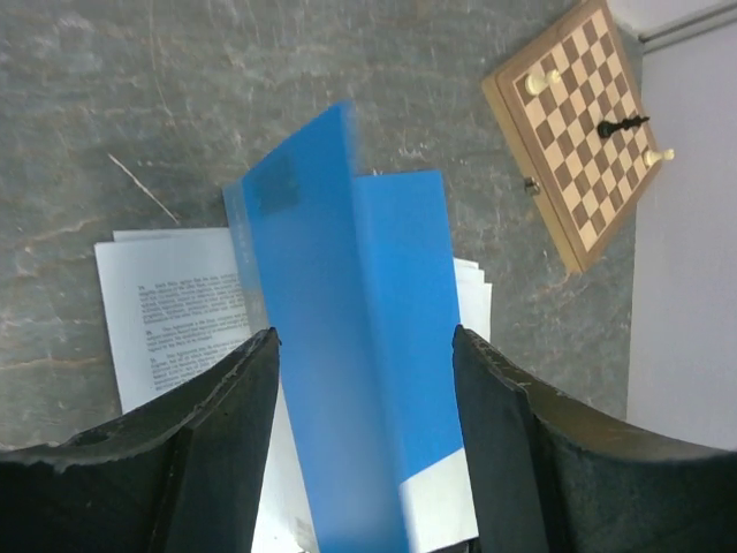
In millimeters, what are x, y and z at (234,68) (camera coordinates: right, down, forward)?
(-114, -177, 424)

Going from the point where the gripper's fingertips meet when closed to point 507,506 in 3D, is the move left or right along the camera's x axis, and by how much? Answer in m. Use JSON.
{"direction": "right", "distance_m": 0.026}

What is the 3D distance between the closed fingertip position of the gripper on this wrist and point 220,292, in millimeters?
294

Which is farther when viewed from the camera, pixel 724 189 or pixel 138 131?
pixel 724 189

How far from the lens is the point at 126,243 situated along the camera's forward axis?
0.376 m

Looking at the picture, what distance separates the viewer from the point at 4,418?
33.3 centimetres

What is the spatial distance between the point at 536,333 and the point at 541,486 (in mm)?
616

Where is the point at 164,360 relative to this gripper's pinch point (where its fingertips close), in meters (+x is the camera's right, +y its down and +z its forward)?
(-0.160, 0.047, 0.242)

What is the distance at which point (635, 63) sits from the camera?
0.830m

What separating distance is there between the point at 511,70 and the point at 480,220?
0.599 ft

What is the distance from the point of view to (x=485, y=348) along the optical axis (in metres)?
0.122

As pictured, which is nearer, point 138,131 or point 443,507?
point 138,131

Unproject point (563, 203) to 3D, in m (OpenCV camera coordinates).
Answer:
(0.255, -0.096, 0.648)

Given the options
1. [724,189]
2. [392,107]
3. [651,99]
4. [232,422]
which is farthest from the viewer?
[651,99]

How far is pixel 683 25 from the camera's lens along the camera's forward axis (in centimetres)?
79.5

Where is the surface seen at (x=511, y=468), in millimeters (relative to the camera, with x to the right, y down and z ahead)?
(25, 34, 87)

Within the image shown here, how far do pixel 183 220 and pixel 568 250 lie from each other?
500 millimetres

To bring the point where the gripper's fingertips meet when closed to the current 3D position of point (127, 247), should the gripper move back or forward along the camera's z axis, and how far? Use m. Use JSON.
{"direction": "forward", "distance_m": 0.227}

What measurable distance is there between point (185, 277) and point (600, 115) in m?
0.600

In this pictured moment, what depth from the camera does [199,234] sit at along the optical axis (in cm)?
40.7

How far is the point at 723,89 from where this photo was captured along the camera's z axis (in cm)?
74.9

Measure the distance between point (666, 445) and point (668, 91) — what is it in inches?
36.96

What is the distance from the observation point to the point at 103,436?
0.246ft

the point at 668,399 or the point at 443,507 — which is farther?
the point at 668,399

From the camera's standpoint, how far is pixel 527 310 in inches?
25.33

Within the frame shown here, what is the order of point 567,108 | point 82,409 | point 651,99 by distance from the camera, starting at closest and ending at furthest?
point 82,409, point 567,108, point 651,99

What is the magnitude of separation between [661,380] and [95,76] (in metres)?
0.850
